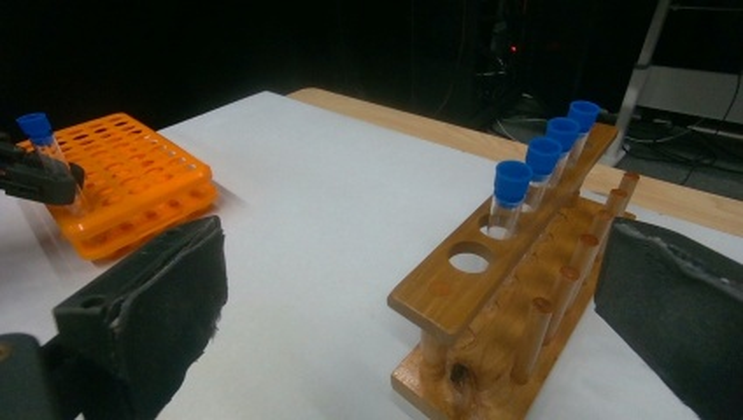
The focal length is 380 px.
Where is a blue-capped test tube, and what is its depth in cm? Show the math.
Location: (512, 170)
Opposite edges: (493, 198), (521, 202)
Span in pixels = √((521 − 493)² + (202 − 198)²) = 28 px
True span ≈ 1.3 cm
Distance = focal length × true span / span in pixels = 380 × 1.3 / 28 = 17.6 cm
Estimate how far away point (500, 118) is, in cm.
197.1
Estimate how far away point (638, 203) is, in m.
0.38
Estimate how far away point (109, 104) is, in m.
0.96
